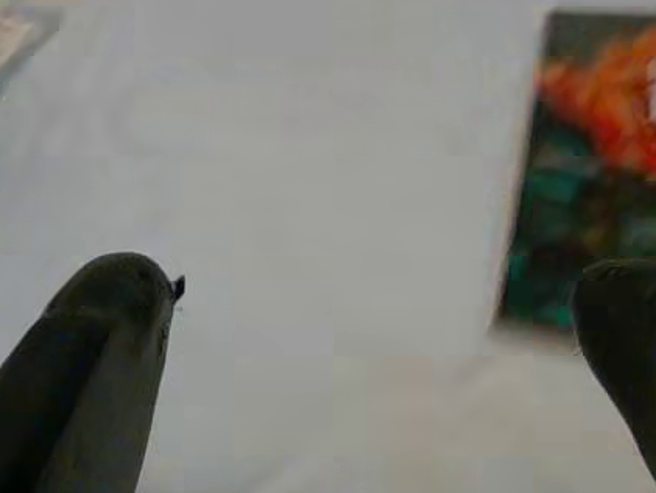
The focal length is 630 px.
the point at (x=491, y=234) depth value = 259 millimeters
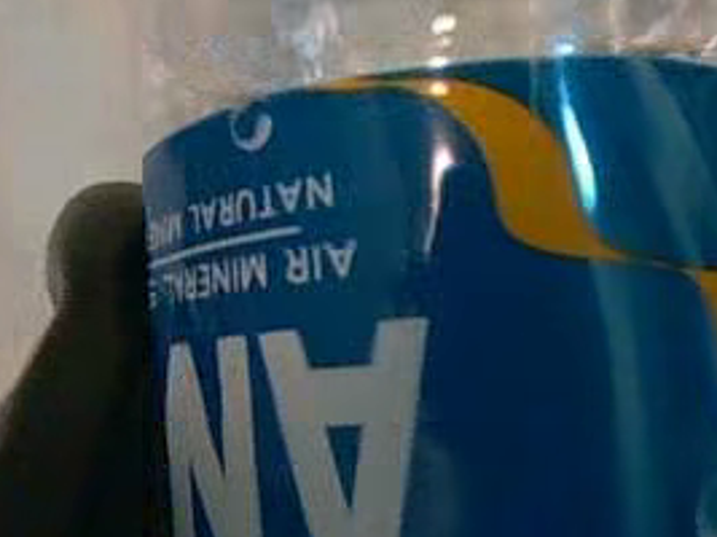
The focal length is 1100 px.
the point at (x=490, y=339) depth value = 63 millimeters
